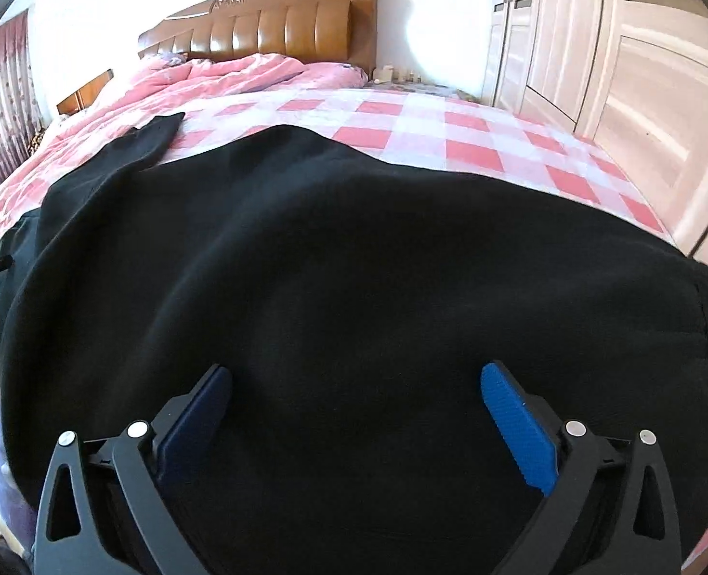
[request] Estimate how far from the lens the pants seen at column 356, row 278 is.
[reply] Maybe 129 millimetres.
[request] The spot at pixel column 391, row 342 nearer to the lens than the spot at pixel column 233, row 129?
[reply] yes
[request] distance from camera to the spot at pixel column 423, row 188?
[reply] Close to 150 millimetres.
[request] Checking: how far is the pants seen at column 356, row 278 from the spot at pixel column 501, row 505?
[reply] Around 112 millimetres.
